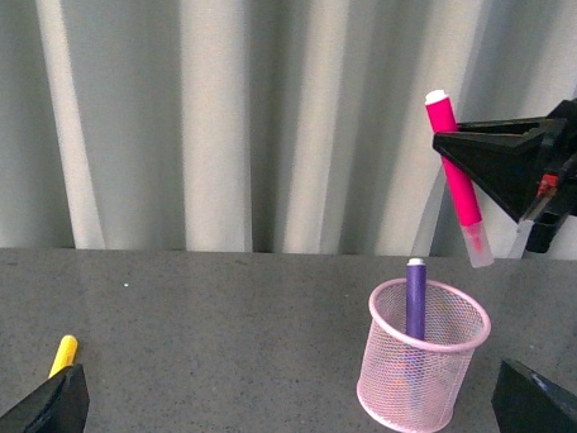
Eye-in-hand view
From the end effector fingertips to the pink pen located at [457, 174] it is 26.9 centimetres.
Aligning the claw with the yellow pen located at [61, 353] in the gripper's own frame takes 17.0 centimetres left and 22.3 centimetres down.
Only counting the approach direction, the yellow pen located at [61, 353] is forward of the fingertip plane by 28.7 centimetres.
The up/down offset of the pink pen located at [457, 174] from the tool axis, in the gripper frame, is 3.5 centimetres down.
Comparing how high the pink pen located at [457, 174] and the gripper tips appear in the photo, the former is higher.
